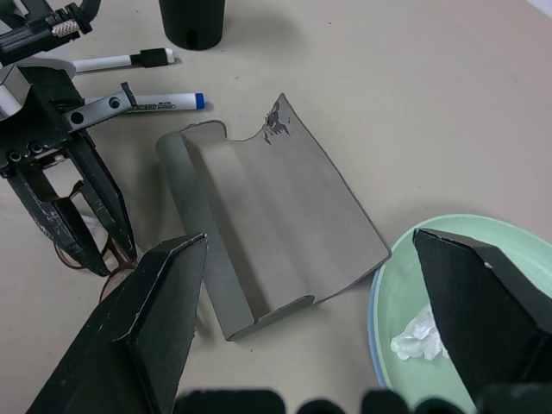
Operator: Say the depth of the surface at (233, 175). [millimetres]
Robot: 257 millimetres
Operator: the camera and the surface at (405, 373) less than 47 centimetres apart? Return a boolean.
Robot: True
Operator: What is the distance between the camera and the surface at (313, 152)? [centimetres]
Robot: 25.4 centimetres
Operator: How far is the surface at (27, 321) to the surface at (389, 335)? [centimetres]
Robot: 21.2 centimetres
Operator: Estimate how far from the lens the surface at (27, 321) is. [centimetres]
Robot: 18.8 centimetres
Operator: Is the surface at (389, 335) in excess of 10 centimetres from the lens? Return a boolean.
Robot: True
